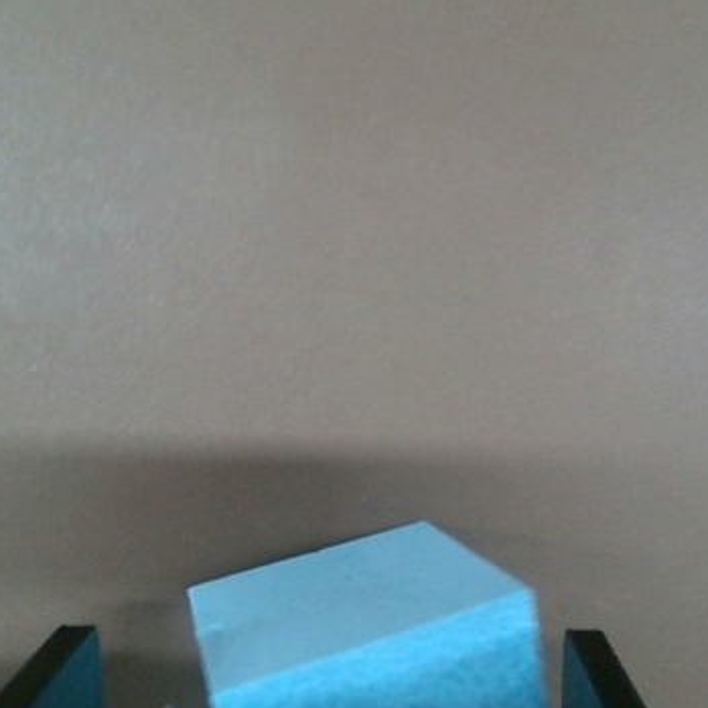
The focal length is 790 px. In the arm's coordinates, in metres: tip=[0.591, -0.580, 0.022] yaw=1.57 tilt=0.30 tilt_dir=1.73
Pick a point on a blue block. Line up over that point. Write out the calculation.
Blue block: at (378, 664)
Spot straight below the gripper: (334, 644)
Error right in the picture ≈ -0.001 m
Error up in the picture ≈ 0.012 m (as if seen from straight overhead; perspective puts the point's pixel below the landing spot)
Picture right, in the arm's axes = (cos(yaw), sin(yaw)) = (cos(1.57), sin(1.57)) = (0.001, 1.000)
Picture up, in the arm's axes = (-sin(yaw), cos(yaw)) = (-1.000, 0.001)
Move = error right × picture right + error up × picture up = -0.001 × (0.001, 1.000) + 0.012 × (-1.000, 0.001) = (-0.012, -0.001) m
New position = tip + move = (0.591, -0.580) + (-0.012, -0.001) = (0.579, -0.581) m
Length of the move = √((-0.012)² + (-0.001)²) = 0.012 m
Lined up before the move (within 0.02 m)? 0.012 < 0.02, so yes
